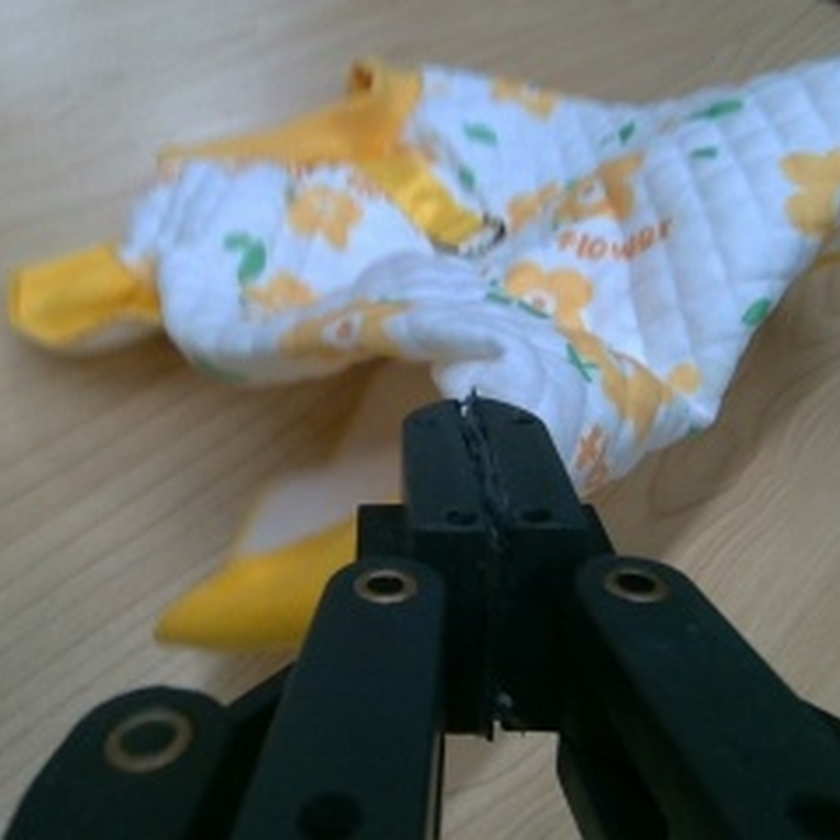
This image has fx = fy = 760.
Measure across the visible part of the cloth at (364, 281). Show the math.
Actual size ≈ 20.6 cm
Opposite edges: (14, 293), (809, 267)
Size in the image = √((809 - 14)² + (293 - 267)²) = 795 px
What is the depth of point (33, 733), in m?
0.16
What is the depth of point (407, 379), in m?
0.22
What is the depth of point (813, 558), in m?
0.21
